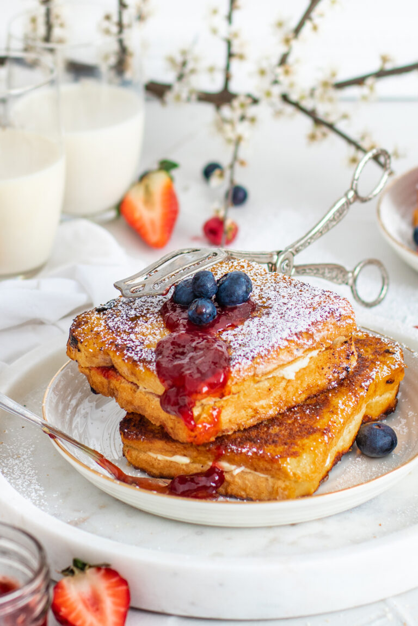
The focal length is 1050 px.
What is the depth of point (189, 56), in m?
0.674
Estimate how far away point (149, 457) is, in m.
0.389
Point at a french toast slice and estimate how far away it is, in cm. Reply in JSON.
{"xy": [255, 348], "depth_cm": 38.2}
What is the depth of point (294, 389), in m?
0.396
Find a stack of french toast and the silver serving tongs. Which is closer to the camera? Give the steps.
Stack of french toast: pixel (240, 380), depth ≈ 37.4 cm
Silver serving tongs: pixel (272, 259), depth ≈ 47.4 cm
Compare the depths: 37.4 < 47.4
Closer: stack of french toast
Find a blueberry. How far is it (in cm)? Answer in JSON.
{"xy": [376, 439], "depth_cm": 39.5}
